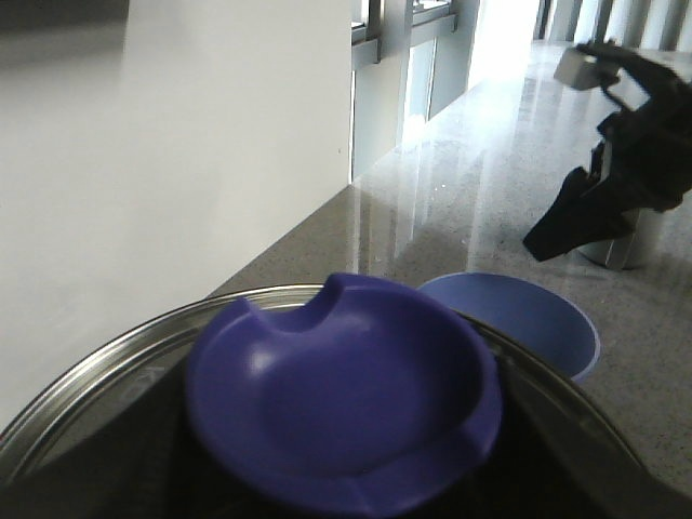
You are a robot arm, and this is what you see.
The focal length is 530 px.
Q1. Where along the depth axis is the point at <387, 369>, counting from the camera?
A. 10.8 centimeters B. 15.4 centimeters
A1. A.

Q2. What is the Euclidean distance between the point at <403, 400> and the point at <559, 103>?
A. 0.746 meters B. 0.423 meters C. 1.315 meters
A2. C.

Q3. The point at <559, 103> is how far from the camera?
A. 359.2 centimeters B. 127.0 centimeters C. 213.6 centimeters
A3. B.

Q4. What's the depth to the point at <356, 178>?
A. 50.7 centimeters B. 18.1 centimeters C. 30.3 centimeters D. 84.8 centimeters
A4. D.

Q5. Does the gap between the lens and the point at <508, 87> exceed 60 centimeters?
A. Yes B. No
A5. A.

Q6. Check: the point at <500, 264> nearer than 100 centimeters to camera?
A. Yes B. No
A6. A.

